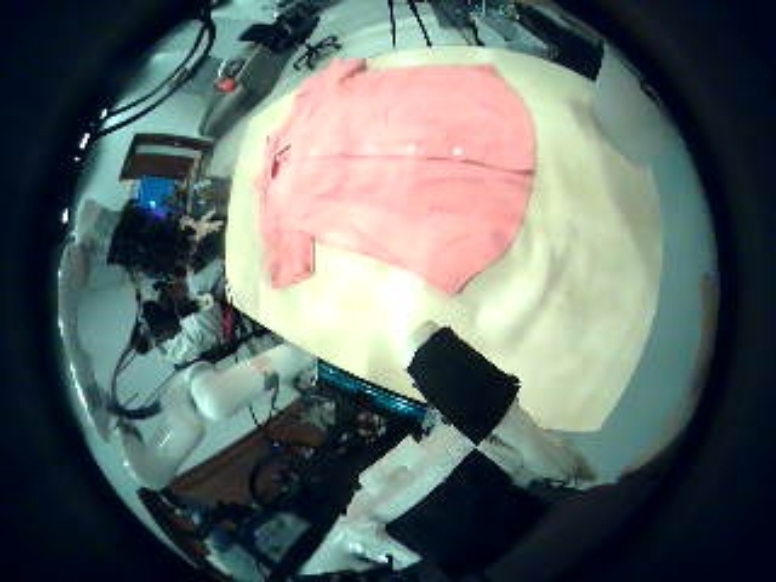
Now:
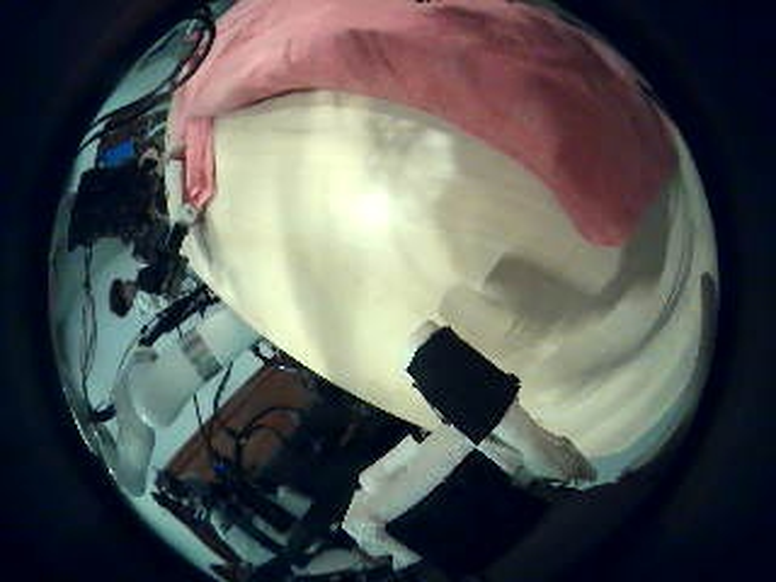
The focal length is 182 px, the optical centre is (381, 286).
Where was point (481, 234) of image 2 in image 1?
[425, 301]
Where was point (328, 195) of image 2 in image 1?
[382, 290]
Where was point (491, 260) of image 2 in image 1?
[428, 308]
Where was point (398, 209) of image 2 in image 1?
[403, 296]
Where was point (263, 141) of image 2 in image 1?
[354, 265]
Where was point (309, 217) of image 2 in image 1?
[373, 296]
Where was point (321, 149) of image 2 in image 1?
[380, 276]
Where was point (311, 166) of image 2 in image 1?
[376, 280]
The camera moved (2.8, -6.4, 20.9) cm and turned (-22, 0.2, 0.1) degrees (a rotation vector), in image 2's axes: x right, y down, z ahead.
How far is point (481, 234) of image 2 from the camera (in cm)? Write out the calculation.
In image 1: (425, 301)
Lens distortion: too large to triangulate
Depth ≈ 6.8 cm
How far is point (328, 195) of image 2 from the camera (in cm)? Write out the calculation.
In image 1: (382, 290)
Lens distortion: too large to triangulate
Depth ≈ 8.8 cm
